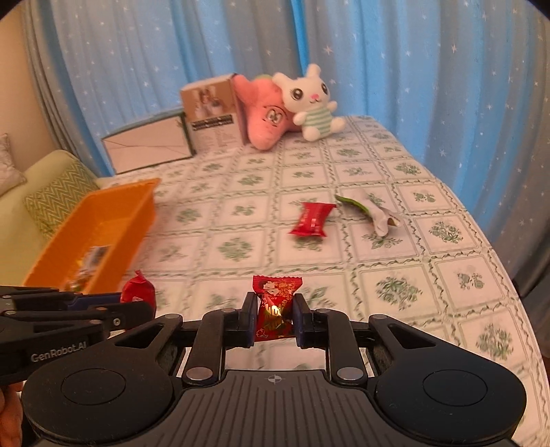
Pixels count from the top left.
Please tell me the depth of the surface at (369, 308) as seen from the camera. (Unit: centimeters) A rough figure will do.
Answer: 26 cm
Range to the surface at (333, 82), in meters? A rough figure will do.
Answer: 0.67 m
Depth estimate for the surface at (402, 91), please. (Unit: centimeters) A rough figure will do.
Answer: 66 cm
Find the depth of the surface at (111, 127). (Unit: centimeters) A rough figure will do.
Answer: 107 cm
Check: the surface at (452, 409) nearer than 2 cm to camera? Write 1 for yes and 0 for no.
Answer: 0
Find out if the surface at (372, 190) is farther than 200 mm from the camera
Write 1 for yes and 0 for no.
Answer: 1
